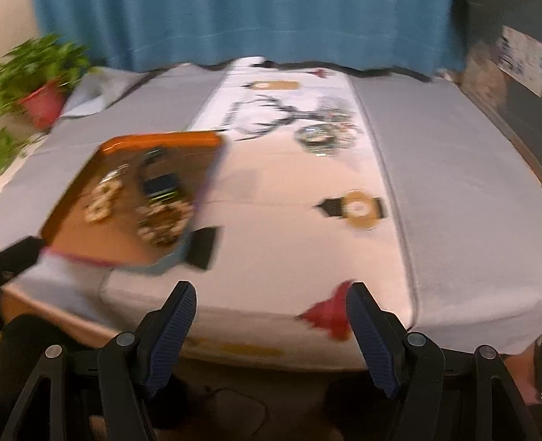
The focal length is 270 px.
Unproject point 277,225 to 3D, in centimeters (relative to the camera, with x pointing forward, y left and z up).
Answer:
(29.4, -0.8, -0.5)

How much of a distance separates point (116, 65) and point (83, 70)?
141 mm

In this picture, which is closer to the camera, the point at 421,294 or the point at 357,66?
the point at 421,294

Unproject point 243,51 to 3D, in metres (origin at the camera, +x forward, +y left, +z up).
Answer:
(0.657, 0.078, 0.482)

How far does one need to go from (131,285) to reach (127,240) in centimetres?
6.5

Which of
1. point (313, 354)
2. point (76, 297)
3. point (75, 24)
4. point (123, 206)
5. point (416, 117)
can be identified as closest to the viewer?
point (313, 354)

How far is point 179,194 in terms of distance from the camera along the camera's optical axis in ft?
1.099

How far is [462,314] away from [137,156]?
0.511 meters

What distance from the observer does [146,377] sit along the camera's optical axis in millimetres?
62

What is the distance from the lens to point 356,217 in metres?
0.295

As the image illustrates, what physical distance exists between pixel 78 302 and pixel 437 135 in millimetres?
623

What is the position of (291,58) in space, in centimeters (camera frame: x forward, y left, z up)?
(59.5, -5.3, 41.1)

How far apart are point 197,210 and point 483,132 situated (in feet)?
1.891

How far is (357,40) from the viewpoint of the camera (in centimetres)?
50.8

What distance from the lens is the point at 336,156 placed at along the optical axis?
370mm

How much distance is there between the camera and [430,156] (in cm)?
36.3

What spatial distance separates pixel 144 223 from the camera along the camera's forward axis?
30.3 centimetres

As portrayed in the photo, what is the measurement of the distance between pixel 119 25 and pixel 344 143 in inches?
29.55

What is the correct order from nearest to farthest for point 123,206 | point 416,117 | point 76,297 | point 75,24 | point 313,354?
1. point 313,354
2. point 76,297
3. point 123,206
4. point 416,117
5. point 75,24

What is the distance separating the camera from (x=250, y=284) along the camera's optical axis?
0.249 metres

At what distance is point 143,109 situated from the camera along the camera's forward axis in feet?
1.779

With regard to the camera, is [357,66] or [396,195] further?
[357,66]

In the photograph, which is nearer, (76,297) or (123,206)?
(76,297)
